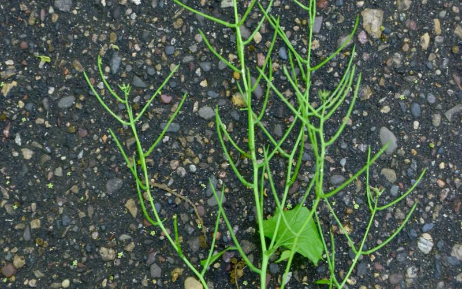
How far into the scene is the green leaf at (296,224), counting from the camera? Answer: 50.2 centimetres
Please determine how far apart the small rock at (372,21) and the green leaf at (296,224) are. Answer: 15.8 centimetres
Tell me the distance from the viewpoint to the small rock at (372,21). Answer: 54.0 centimetres
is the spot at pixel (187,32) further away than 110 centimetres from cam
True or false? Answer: False
